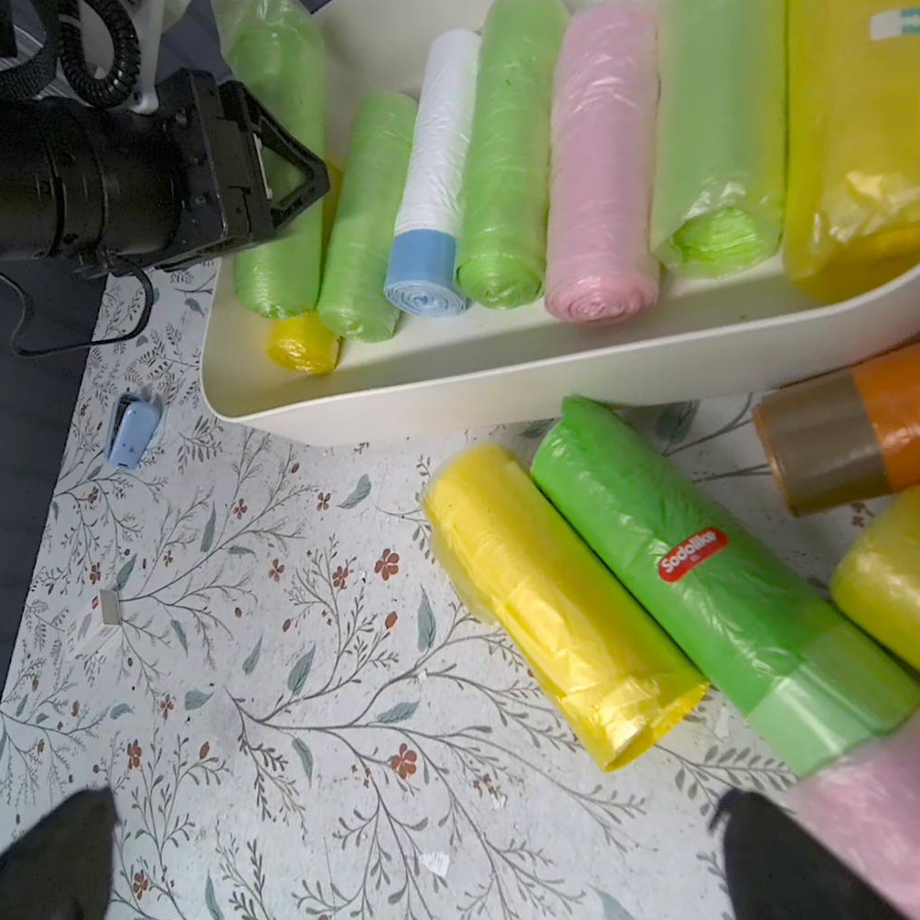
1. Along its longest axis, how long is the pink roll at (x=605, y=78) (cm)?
Approximately 14.0 cm
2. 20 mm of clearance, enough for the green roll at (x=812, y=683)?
Nope
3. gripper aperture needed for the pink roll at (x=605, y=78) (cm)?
Approximately 4.5 cm
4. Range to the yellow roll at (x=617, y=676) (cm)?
Approximately 21.7 cm
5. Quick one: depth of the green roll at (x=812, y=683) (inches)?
Approximately 7.3 in
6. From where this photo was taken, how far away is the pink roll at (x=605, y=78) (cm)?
Approximately 27.8 cm
